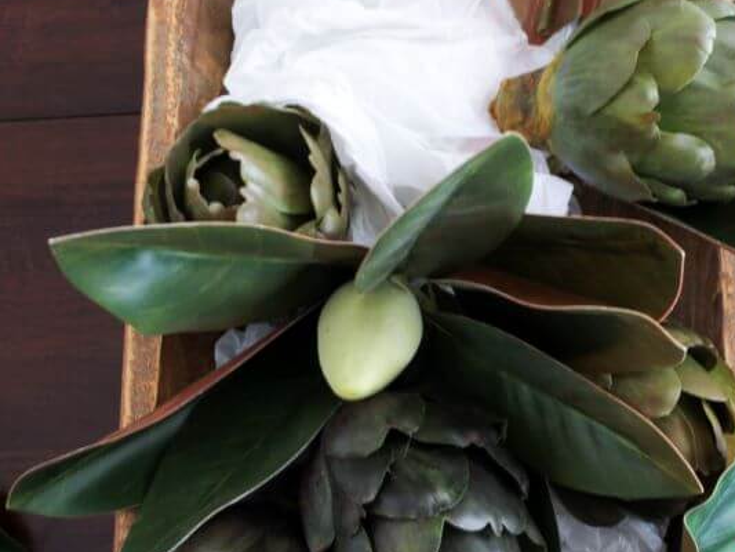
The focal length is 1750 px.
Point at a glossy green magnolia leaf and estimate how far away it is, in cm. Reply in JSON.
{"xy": [203, 272], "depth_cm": 63.9}
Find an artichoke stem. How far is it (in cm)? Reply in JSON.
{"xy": [527, 105], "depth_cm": 77.7}
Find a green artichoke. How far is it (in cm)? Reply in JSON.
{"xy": [661, 98], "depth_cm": 69.7}
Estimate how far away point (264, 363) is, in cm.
71.6
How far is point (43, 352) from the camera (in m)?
0.94
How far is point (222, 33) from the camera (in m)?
0.84
